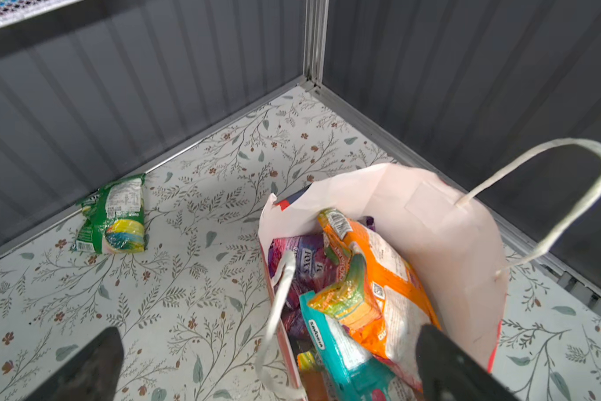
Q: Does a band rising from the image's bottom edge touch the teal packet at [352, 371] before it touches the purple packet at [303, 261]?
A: yes
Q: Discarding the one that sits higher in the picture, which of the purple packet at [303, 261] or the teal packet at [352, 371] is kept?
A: the teal packet
